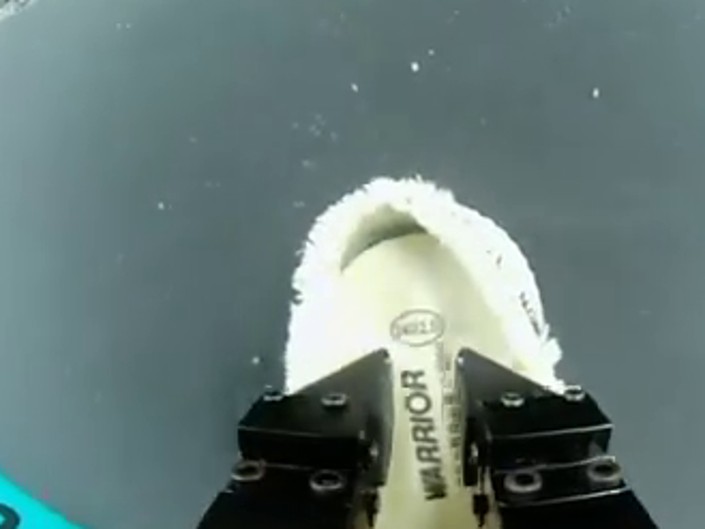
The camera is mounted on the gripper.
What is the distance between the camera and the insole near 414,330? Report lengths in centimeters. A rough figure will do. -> roughly 13 cm
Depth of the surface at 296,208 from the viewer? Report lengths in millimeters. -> roughly 178 mm
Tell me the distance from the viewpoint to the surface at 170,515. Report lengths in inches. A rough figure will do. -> roughly 8 in
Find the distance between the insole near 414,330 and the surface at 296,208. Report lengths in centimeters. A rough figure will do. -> roughly 8 cm
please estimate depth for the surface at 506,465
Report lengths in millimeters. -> roughly 76 mm
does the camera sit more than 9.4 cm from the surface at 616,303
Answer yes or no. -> yes
